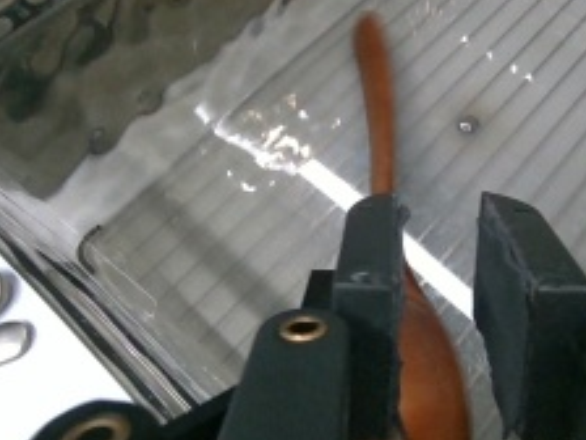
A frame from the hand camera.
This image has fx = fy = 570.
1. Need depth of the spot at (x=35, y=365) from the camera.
roughly 8 in
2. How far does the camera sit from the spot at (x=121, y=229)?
roughly 8 in
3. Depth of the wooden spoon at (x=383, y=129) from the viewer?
roughly 8 in
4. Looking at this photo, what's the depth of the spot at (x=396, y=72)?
roughly 9 in
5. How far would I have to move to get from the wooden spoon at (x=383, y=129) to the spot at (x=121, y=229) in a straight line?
roughly 4 in
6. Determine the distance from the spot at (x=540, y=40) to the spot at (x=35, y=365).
roughly 8 in
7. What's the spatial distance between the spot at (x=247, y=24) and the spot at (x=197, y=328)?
roughly 4 in
